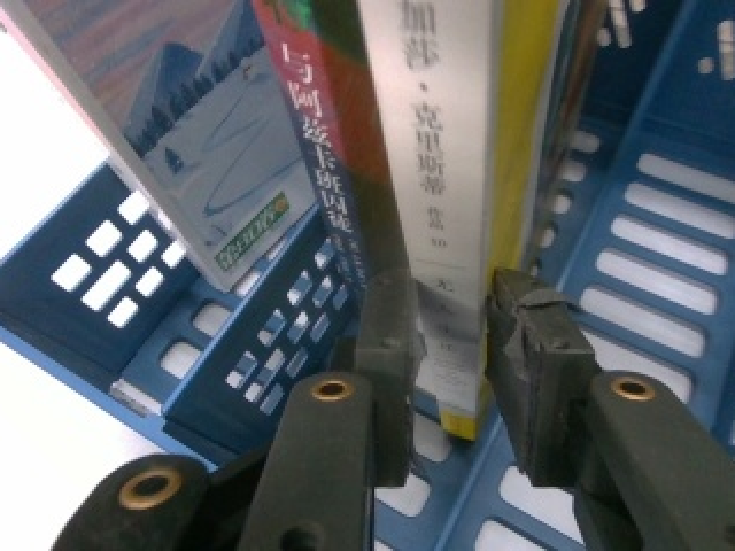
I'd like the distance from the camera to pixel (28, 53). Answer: Approximately 14.2 cm
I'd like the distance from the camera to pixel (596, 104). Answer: Approximately 27.3 cm
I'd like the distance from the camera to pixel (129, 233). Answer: Approximately 21.3 cm
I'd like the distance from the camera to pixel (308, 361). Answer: Approximately 21.8 cm
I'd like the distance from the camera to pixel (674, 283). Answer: Approximately 23.4 cm
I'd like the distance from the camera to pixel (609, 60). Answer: Approximately 24.9 cm
